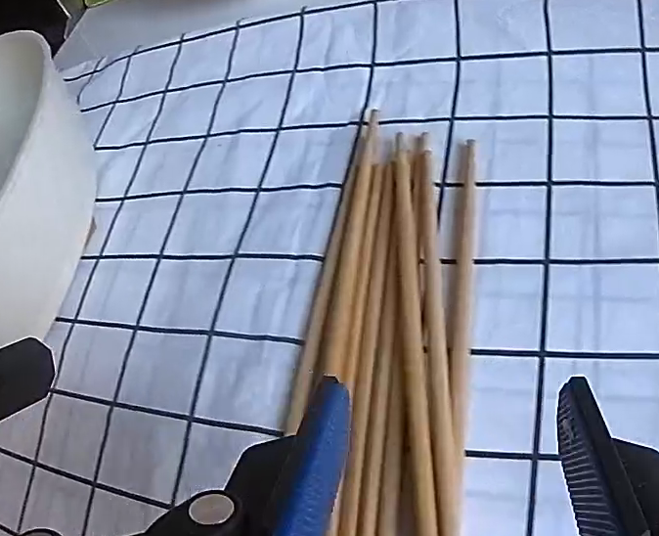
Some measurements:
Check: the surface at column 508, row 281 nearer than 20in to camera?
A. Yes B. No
A
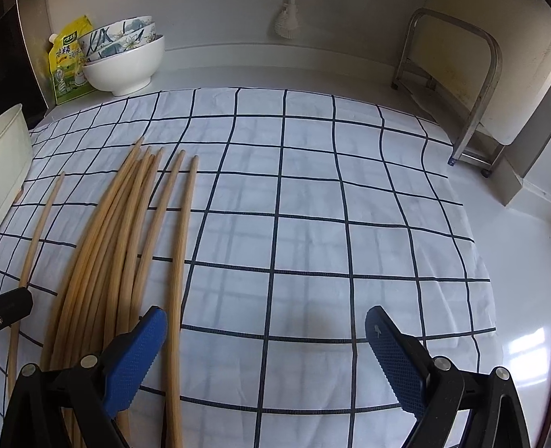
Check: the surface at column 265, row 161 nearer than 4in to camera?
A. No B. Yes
A
